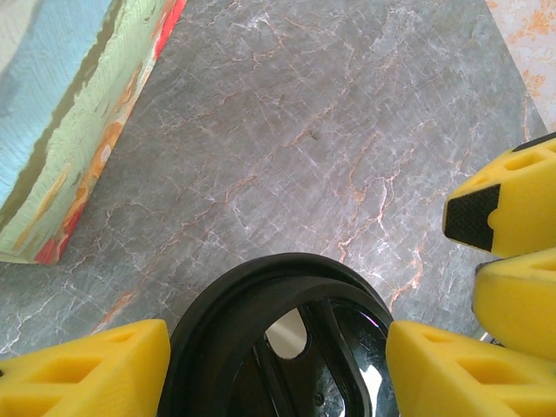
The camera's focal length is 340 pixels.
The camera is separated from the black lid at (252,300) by 10.3 centimetres.
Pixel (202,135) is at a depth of 23.5 centimetres.
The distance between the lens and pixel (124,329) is 8.3 centimetres.
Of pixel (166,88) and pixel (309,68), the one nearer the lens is pixel (166,88).
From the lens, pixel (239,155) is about 24.5 centimetres away.
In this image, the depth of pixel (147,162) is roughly 21.5 centimetres.
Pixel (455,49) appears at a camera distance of 39.2 centimetres.
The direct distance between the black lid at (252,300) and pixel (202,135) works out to 15.9 centimetres.
